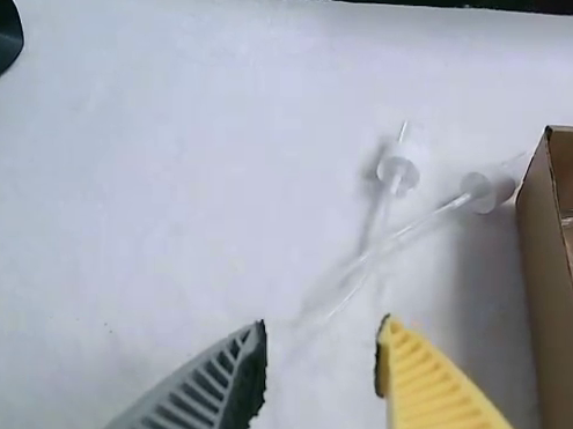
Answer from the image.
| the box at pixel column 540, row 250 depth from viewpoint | 21.1cm |
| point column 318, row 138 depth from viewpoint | 28.9cm |
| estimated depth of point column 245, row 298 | 22.8cm |
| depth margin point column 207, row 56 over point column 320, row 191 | 6.4cm |
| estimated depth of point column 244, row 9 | 36.1cm |
